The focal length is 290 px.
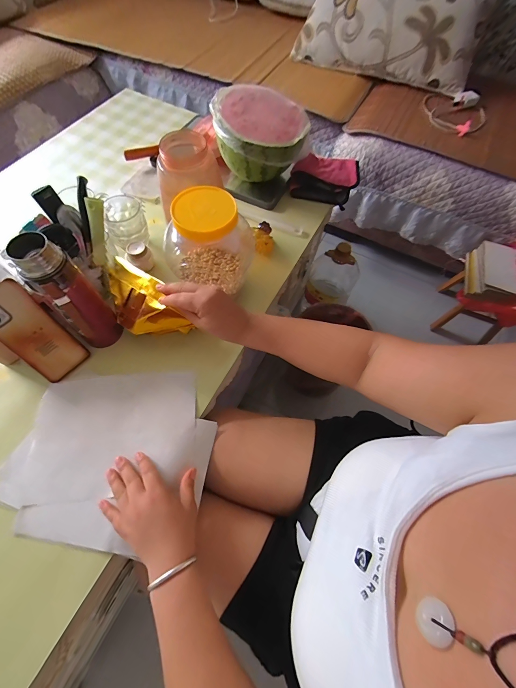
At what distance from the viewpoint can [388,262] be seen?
1.290 meters

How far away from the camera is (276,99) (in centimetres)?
64.1

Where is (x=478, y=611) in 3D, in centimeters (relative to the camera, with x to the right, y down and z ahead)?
(13.5, 16.3, 18.0)

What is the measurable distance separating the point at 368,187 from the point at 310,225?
1.659 feet

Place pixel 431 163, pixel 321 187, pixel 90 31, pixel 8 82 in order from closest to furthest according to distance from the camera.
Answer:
pixel 321 187, pixel 431 163, pixel 8 82, pixel 90 31

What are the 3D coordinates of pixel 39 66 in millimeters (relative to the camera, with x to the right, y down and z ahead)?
(-794, -1009, 1070)

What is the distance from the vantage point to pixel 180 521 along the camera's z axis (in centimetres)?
37.4

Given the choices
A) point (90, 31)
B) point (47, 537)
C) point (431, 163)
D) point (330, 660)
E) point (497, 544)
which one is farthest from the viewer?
point (90, 31)

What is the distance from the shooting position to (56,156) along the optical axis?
0.754m

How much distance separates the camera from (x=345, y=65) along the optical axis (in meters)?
1.085

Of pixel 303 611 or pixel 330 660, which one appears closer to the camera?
pixel 330 660

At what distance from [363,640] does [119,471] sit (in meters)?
0.349

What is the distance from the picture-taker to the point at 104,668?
2.354 ft

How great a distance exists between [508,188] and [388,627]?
3.790ft

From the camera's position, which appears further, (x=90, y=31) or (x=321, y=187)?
(x=90, y=31)

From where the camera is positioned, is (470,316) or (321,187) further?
(470,316)

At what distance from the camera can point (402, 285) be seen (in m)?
1.283

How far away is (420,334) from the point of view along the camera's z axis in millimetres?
1260

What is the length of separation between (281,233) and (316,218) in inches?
4.30

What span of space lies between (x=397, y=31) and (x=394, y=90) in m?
0.194

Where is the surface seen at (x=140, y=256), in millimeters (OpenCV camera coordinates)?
(-233, -174, 581)

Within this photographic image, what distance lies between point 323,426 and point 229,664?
35.1 cm

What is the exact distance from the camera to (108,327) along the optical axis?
20.36 inches
